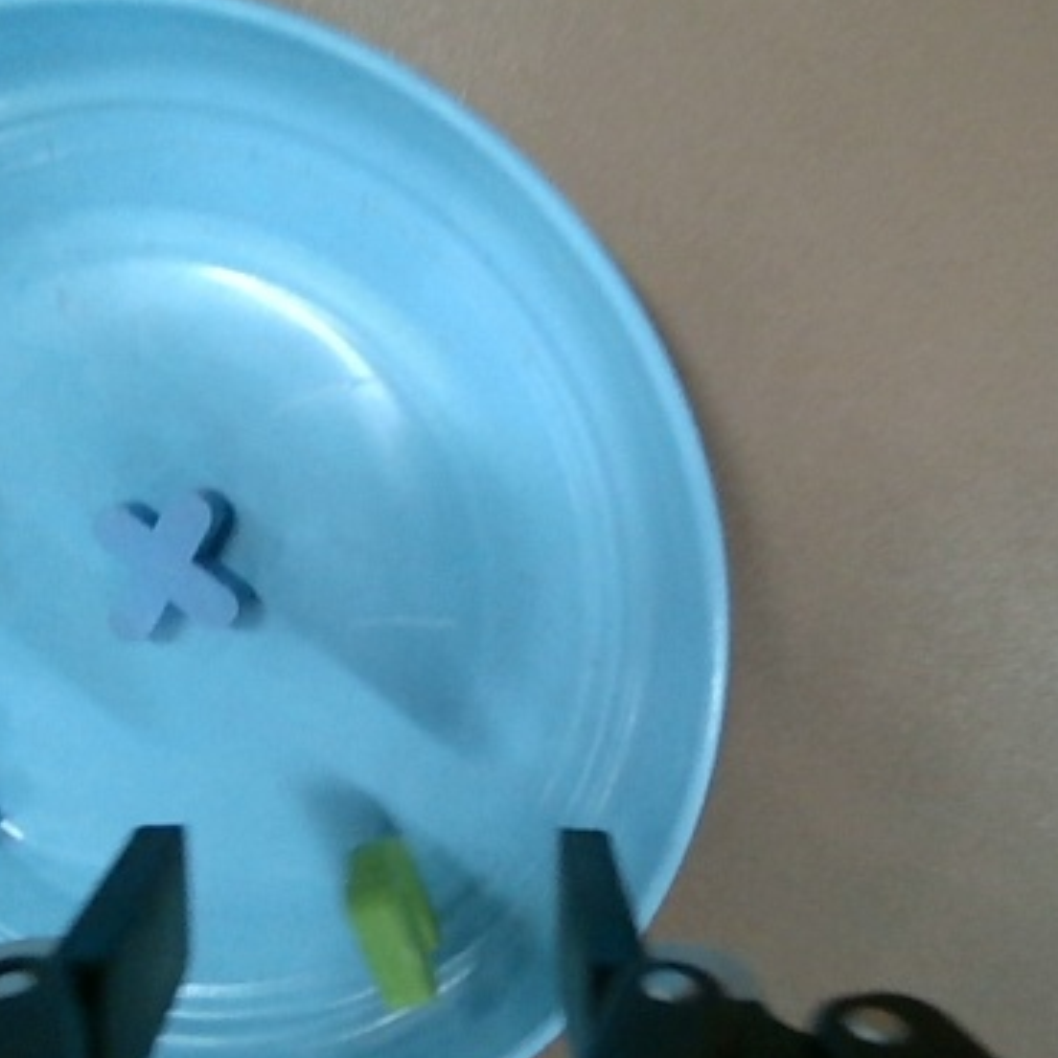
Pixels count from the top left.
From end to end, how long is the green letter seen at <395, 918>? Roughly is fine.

3 centimetres

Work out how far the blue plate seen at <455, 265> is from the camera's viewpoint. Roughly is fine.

18 centimetres

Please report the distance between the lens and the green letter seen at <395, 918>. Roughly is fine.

19 centimetres

